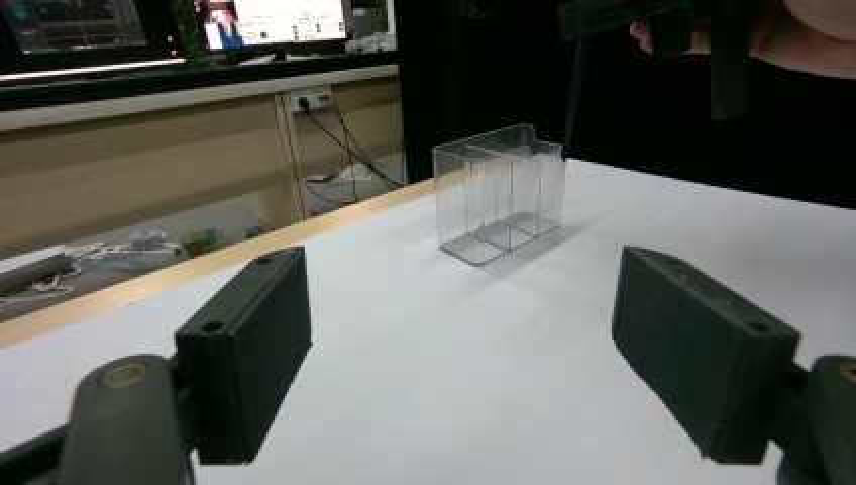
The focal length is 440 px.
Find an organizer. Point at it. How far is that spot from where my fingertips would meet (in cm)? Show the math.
Where the fingertips would meet: pixel (465, 271), depth ≈ 11.4 cm
Organizer: pixel (497, 168), depth ≈ 37.2 cm
Forward = object depth - fingertip depth = 37.2 - 11.4 = 25.8 cm
Right of the fingertips ≈ 4.9 cm
Down from the fingertips ≈ -7.0 cm
Total distance = √(forward² + right² + down²) = √(25.8² + 4.9² + (-7.0)²) = 27.2 cm
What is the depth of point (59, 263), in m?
1.777
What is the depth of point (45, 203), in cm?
125.2
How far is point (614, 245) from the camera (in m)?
0.421
